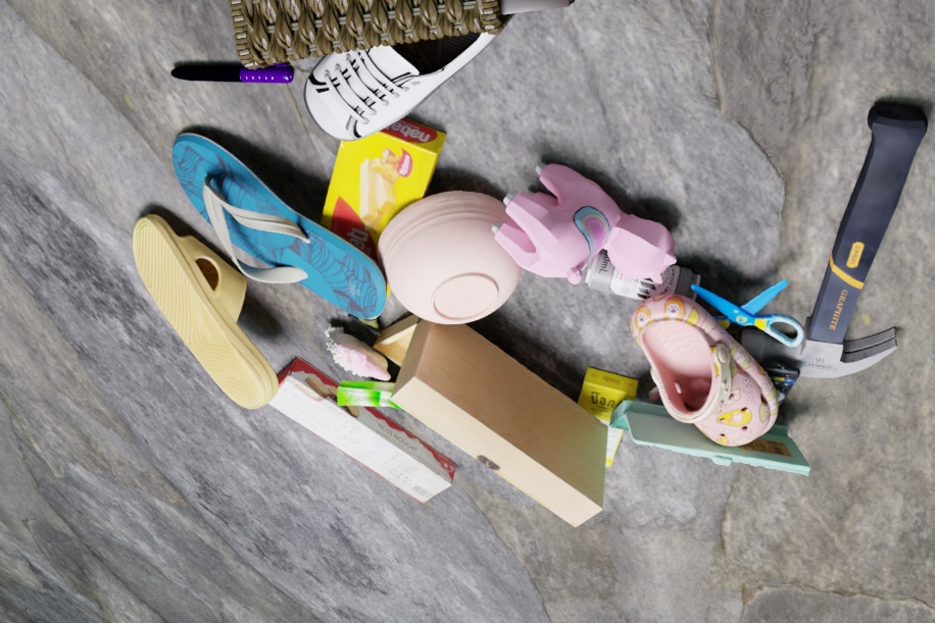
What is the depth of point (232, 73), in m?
0.90
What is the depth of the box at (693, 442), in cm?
100.7
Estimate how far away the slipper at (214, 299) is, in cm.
112.5
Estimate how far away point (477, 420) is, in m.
0.99
